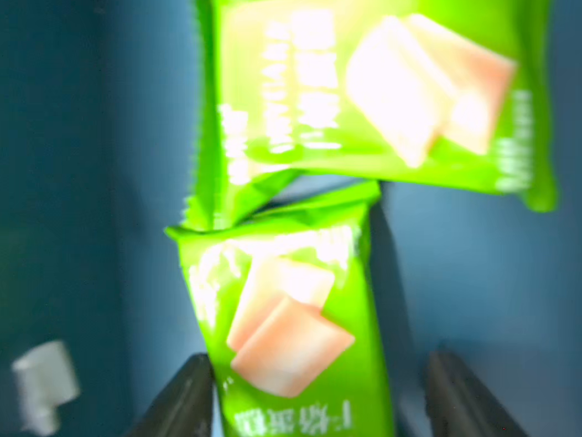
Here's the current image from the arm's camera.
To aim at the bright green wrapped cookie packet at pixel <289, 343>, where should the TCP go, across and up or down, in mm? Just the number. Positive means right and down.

[-6, -19]

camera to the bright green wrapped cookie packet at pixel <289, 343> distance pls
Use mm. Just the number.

82

